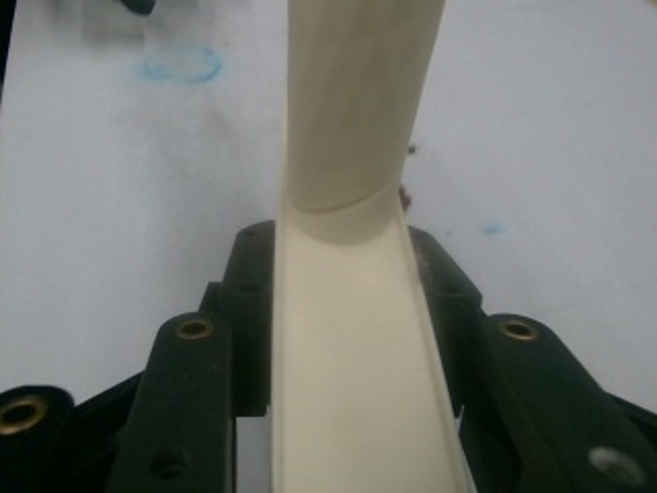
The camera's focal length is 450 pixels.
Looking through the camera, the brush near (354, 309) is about 8.3 cm away.
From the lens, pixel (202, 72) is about 27.2 cm away.
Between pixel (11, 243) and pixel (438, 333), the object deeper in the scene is pixel (11, 243).
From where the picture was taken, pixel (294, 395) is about 7.2 cm away.
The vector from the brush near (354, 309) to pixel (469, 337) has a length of 2.0 cm.
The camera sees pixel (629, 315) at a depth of 20.0 cm.
